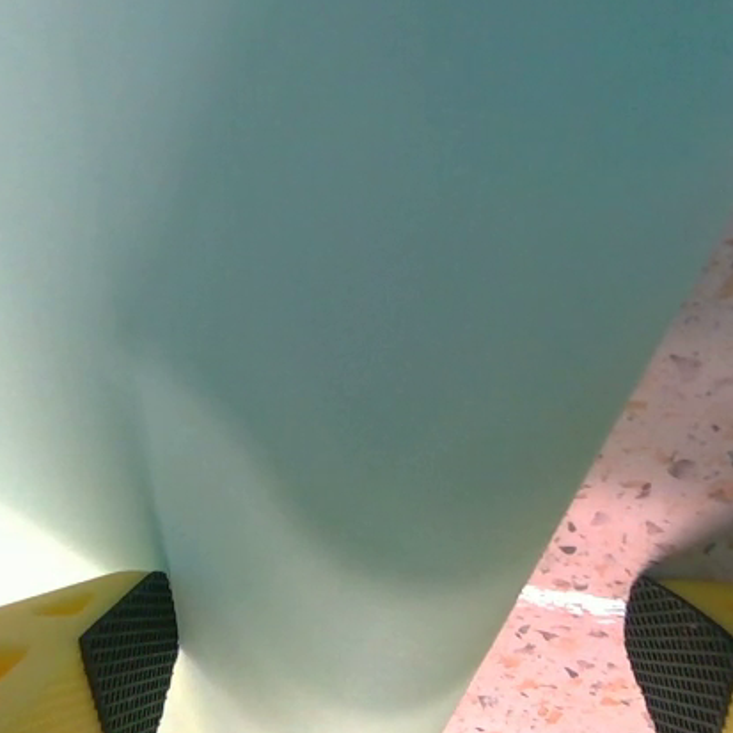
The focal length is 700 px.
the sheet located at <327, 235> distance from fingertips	51mm
